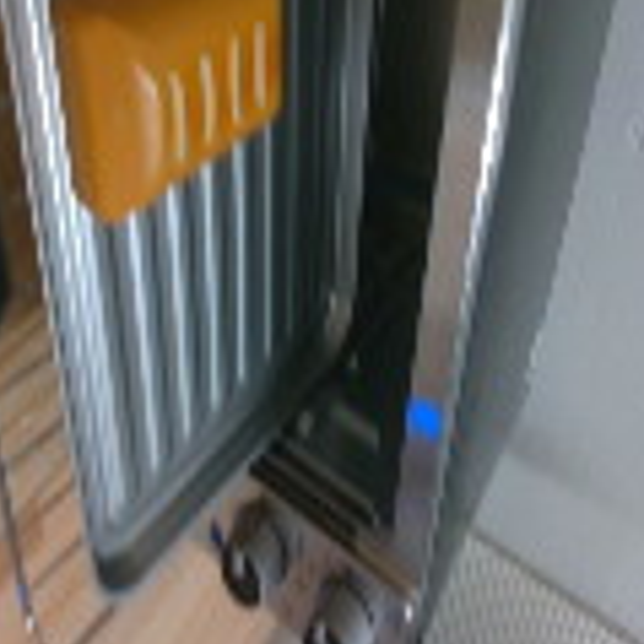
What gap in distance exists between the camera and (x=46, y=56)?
21.9 centimetres

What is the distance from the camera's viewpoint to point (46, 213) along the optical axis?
0.232 meters

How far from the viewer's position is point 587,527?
842 mm

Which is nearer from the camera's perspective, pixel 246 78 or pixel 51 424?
pixel 246 78

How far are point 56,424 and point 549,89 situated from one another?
304mm

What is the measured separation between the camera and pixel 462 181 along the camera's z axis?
0.268m

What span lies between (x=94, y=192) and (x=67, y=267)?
0.024 meters

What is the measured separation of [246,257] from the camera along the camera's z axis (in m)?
0.335

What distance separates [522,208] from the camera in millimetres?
340

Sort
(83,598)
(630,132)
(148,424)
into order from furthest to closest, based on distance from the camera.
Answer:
(630,132) → (83,598) → (148,424)

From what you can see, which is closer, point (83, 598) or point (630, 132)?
point (83, 598)

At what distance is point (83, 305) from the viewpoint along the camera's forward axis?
0.254m

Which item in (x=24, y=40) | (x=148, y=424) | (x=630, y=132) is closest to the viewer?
(x=24, y=40)

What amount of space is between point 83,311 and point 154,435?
6.9 cm

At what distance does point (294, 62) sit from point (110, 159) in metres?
0.127

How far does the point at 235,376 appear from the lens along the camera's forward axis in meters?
0.351

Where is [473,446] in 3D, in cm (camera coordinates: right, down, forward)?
(8.6, 5.3, 38.1)

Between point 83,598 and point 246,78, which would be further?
point 83,598

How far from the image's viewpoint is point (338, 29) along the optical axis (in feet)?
1.173

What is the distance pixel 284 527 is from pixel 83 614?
174 millimetres

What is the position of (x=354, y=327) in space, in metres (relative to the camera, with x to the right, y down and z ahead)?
(0.021, 0.003, 0.432)

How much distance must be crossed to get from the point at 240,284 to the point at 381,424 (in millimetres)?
113

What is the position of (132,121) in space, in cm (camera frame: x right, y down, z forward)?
(-6.4, -5.1, 23.0)
